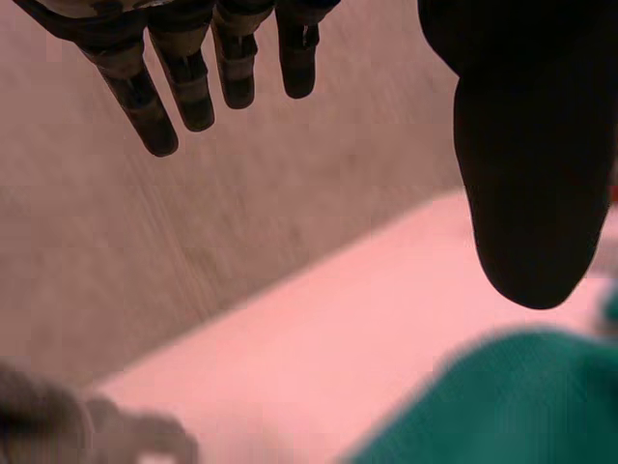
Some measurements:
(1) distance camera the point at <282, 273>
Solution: 70.8cm
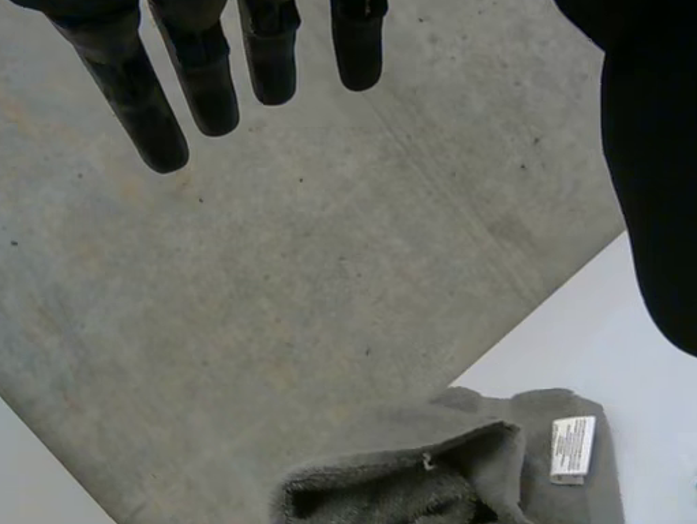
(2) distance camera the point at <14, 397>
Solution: 63.7cm
